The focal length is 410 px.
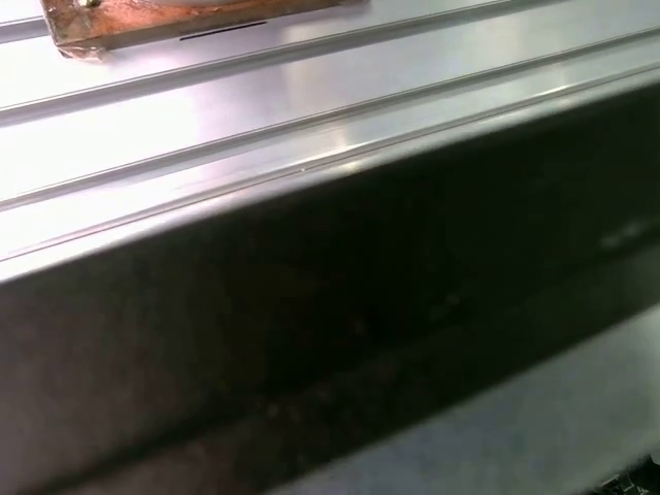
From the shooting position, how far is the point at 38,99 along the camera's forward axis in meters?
0.18

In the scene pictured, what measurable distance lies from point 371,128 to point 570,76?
129mm

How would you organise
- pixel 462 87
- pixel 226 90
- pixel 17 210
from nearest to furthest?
pixel 17 210, pixel 226 90, pixel 462 87

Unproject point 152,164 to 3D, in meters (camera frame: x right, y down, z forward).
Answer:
(-0.081, -0.040, 0.187)

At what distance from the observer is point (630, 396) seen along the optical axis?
7.53 inches

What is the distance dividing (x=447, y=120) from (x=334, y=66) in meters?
0.07

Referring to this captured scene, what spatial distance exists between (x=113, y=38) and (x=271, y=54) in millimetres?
72

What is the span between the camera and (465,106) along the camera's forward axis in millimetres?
221

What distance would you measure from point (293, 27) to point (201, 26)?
46 mm

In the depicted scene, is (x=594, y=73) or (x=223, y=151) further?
(x=594, y=73)

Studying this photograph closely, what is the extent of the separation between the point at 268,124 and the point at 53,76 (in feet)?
0.32

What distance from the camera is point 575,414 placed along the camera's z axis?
0.602ft

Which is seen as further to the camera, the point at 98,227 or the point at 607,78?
the point at 607,78

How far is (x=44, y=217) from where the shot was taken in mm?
174

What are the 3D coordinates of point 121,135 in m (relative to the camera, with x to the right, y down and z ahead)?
(-0.094, -0.053, 0.186)

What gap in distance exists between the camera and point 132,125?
0.614 ft

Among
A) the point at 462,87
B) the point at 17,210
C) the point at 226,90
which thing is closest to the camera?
the point at 17,210

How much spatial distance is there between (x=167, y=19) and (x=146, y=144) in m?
0.06

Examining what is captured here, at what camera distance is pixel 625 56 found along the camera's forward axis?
247 mm

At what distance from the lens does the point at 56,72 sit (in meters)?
0.18

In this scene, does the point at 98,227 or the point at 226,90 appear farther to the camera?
the point at 226,90

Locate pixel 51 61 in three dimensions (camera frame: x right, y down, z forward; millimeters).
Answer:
(-126, -86, 184)

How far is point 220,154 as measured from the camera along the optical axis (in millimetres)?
194
